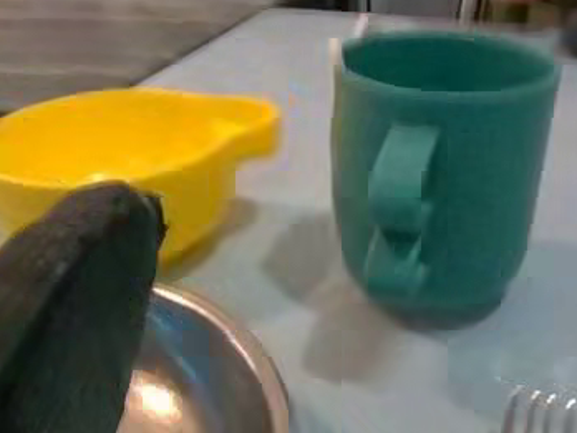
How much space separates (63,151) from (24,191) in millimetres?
72

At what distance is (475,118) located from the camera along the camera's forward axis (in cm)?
19.9

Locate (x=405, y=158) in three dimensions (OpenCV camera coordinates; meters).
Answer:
(0.035, -0.017, 0.198)

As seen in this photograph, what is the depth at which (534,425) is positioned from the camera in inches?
8.18

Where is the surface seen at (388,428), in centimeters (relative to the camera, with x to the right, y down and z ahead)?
(3.2, 6.7, 21.3)

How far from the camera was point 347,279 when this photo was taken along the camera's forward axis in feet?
0.938

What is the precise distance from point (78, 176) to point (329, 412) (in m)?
0.171

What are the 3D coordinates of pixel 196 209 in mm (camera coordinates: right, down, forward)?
(-36, -3, 275)

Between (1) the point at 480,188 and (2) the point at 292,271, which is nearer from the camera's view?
(1) the point at 480,188

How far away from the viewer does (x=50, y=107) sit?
0.322 m

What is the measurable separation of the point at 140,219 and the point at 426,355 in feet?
0.569

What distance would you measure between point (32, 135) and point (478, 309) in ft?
0.689

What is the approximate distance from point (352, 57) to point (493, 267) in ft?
0.301

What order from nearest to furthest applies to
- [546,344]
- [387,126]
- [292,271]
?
[387,126] → [546,344] → [292,271]

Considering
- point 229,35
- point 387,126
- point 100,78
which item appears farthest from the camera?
point 229,35

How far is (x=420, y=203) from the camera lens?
19.7cm

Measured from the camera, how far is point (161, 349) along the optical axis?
222 mm

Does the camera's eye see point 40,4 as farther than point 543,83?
Yes

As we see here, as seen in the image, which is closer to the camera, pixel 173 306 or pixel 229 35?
pixel 173 306

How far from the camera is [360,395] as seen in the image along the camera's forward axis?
0.226 metres

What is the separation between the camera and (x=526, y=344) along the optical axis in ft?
0.804

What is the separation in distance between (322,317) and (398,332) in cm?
3.0

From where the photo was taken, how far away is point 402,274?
0.701ft
